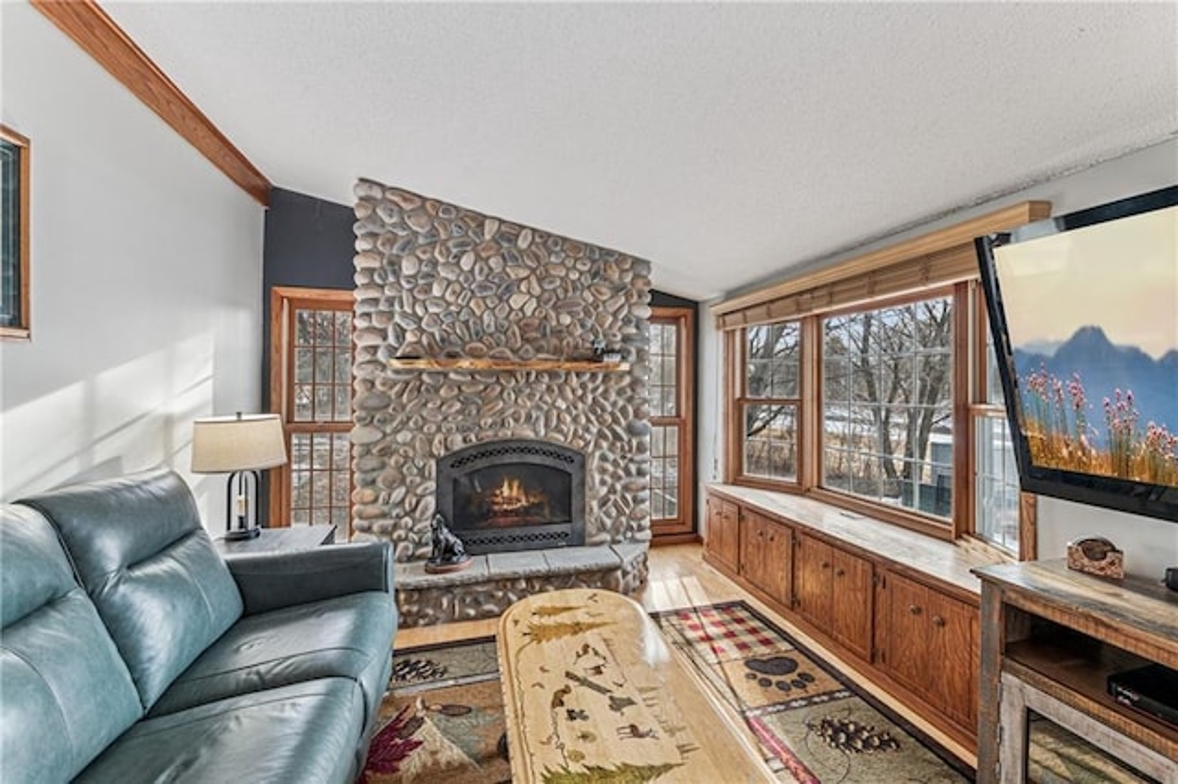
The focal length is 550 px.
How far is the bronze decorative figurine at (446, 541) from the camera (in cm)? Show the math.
Endpoints: (439, 513), (439, 574)
Actual size ≈ 38.1 cm
Apparent size = 574 - 513 = 61 px
Distance = focal length × actual size / apparent size = 550 × 38.1 / 61 = 343.5 cm
